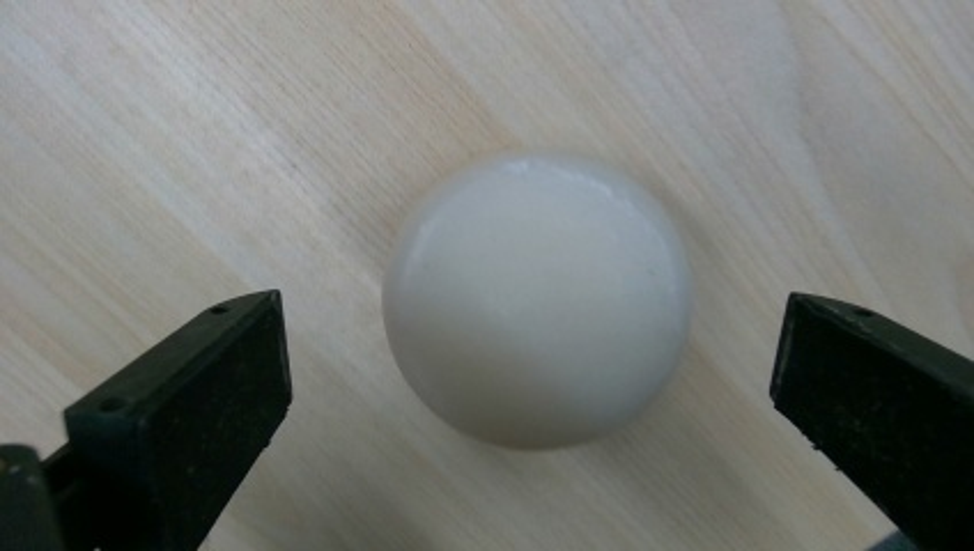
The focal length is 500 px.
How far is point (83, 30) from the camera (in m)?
0.126
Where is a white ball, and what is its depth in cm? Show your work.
Pixel: (536, 290)
Edges: (384, 300), (688, 300)
Size in the image = 688 − 384 = 304 px
Real size ≈ 8.3 cm
Distance from the camera = focal length × real size / size in the image = 500 × 8.3 / 304 = 13.7 cm
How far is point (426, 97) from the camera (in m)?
0.127
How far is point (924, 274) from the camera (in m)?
0.132
